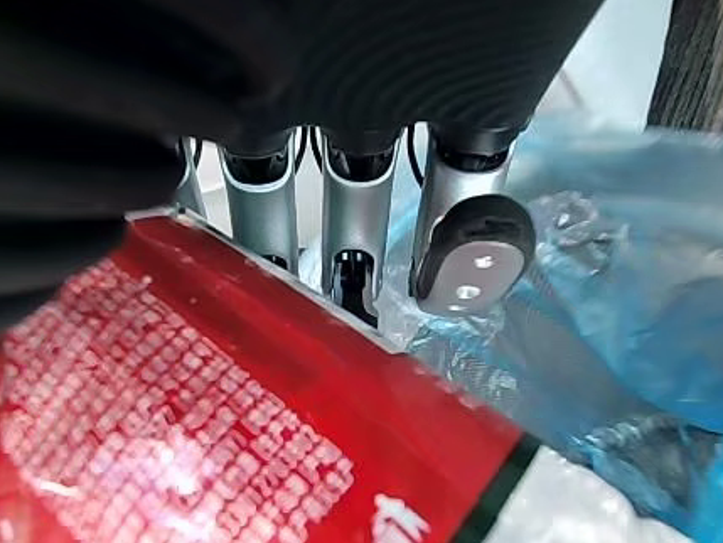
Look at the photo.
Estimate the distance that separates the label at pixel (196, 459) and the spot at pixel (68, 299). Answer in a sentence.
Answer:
The label at pixel (196, 459) and the spot at pixel (68, 299) are 1.4 in apart.
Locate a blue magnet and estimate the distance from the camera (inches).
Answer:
I can't find the blue magnet in this picture.
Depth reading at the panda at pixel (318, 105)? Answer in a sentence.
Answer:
I can't spot any panda.
